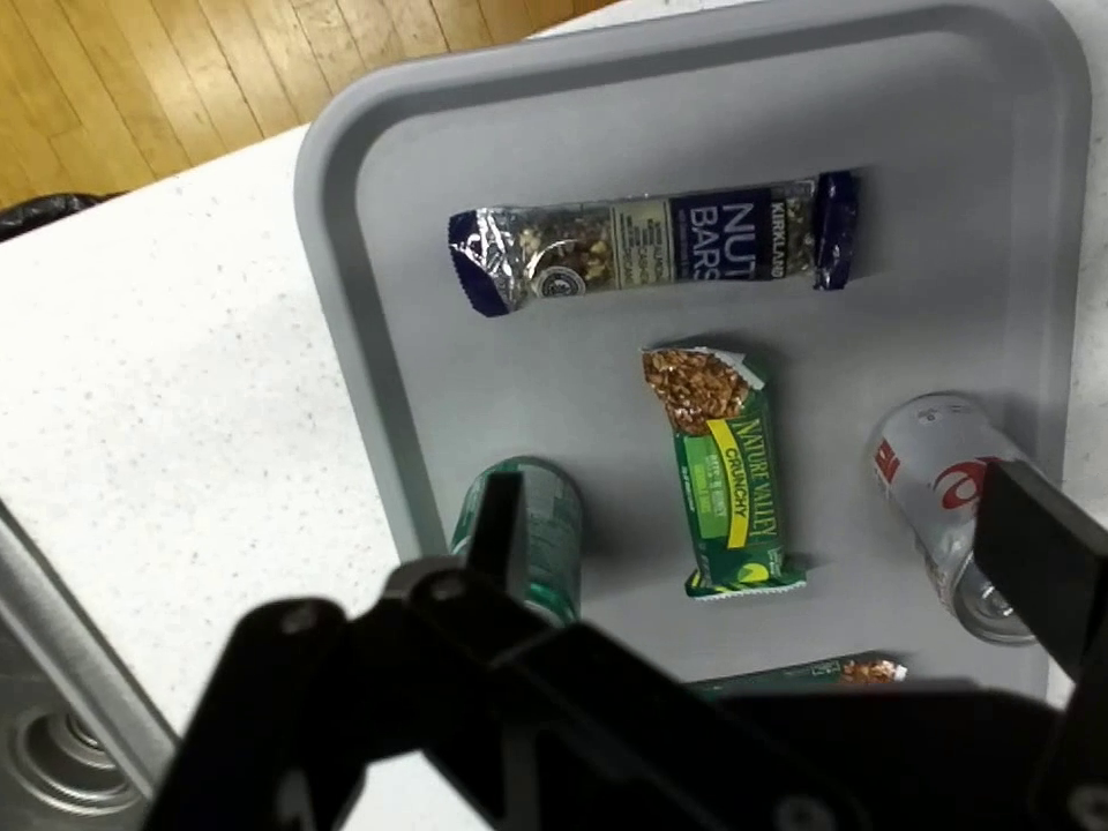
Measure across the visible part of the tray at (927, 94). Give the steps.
True size ≈ 30.9 cm
Edge pixels: (327, 318), (1069, 348)
Apparent size = √((1069 − 327)² + (348 − 318)²) = 743 px
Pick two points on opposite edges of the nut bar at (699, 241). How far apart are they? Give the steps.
True size ≈ 16.1 cm
Edge pixels: (452, 261), (853, 229)
Apparent size = √((853 − 452)² + (261 − 229)²) = 402 px
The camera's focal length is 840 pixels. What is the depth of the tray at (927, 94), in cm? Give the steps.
Depth = focal length × true size / apparent size = 840 × 30.9 / 743 = 34.9 cm
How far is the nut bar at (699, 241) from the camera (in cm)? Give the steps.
Depth = focal length × true size / apparent size = 840 × 16.1 / 402 = 33.6 cm
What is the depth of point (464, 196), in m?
0.346
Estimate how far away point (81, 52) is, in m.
1.178
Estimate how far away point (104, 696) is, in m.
0.468
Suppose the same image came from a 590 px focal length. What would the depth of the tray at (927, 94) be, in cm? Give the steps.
Depth = focal length × true size / apparent size = 590 × 30.9 / 743 = 24.5 cm
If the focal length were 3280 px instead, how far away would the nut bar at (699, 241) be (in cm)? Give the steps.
Depth = focal length × true size / apparent size = 3280 × 16.1 / 402 = 131.4 cm
